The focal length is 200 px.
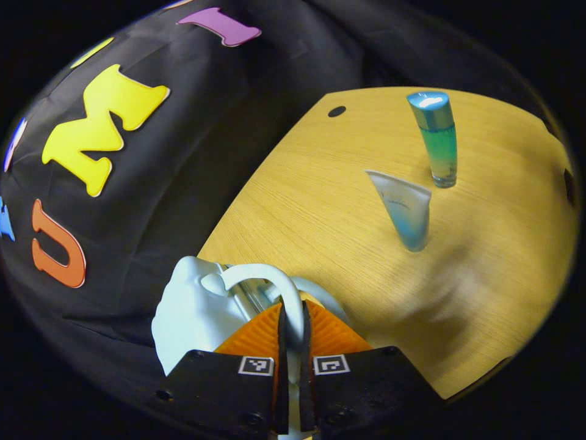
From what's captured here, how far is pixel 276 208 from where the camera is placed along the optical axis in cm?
39.2

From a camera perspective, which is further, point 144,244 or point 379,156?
point 144,244

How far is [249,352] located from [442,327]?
197 millimetres

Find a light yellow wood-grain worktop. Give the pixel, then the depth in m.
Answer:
[333, 201], 0.310 m

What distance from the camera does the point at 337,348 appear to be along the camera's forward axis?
0.077 m

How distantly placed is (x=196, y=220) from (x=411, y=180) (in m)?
0.526

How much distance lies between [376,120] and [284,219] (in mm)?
307

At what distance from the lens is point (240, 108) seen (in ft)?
1.413

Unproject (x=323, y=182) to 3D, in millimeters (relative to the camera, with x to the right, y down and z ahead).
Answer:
(56, -77, 345)

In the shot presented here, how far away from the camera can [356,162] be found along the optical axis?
31.7 centimetres

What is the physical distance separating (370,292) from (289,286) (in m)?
0.127

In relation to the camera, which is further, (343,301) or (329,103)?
(329,103)

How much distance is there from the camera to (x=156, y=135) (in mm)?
348

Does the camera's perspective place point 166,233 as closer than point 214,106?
No

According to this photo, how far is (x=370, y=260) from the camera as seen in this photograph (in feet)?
0.748

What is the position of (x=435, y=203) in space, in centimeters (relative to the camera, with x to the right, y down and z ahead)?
(18.3, -2.5, 20.2)

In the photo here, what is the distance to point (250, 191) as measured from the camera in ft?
1.608

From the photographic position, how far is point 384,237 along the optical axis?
0.756 feet
